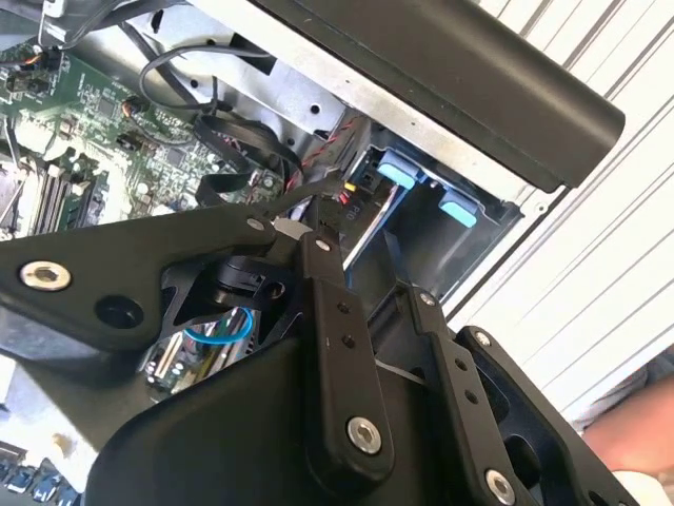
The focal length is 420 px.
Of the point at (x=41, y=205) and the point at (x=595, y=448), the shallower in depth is the point at (x=41, y=205).
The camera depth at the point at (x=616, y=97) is thirty centimetres.
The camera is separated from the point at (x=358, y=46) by fourteen centimetres.
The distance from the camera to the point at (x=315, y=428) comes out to six centimetres.
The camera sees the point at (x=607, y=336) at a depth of forty centimetres.
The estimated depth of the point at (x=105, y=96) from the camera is thirty centimetres.
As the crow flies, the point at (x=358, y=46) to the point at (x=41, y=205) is thirty-two centimetres.
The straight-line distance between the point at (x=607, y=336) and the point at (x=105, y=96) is forty-eight centimetres.
